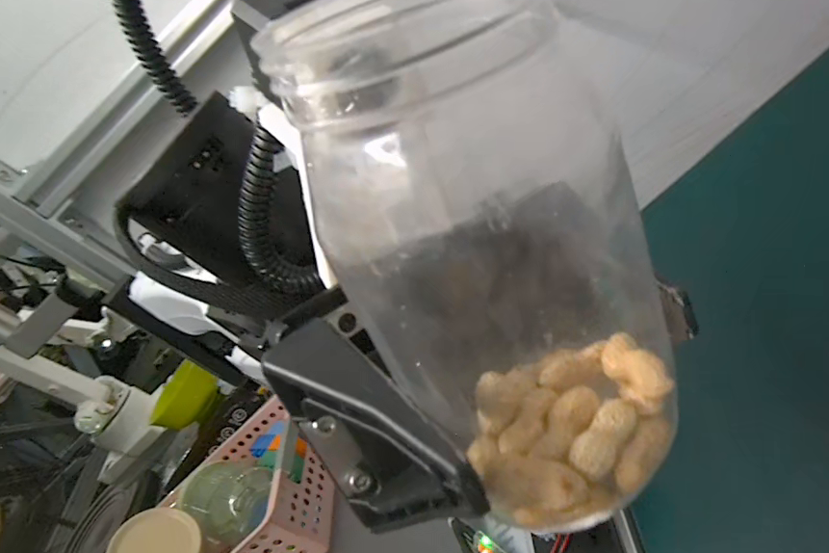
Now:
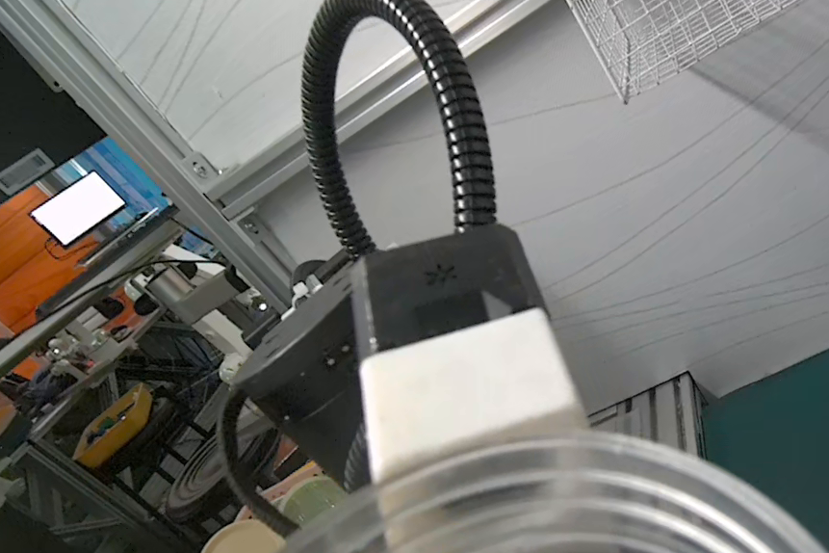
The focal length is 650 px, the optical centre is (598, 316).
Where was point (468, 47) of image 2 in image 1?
out of view
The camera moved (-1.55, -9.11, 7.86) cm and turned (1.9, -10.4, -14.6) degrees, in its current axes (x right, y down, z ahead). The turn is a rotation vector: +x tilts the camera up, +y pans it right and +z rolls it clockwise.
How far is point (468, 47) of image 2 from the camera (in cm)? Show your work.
Same point in image 1: out of view, so can't triangulate
Estimated depth: about 53.0 cm
